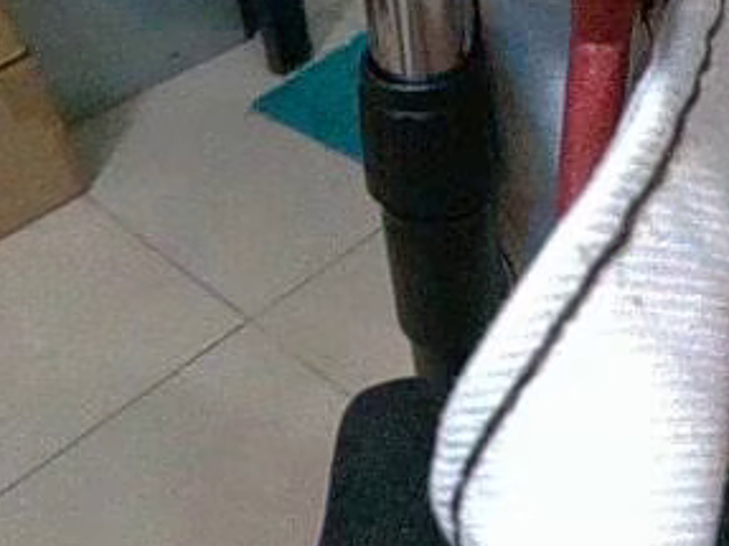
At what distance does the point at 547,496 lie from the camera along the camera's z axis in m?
0.056

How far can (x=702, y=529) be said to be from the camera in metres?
0.056

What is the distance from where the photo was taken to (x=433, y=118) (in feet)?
0.664

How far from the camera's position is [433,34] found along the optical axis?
7.59 inches

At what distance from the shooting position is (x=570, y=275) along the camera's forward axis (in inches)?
2.31

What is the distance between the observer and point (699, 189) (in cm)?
6.2

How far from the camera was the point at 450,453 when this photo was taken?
5.8 centimetres

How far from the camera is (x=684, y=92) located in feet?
0.219
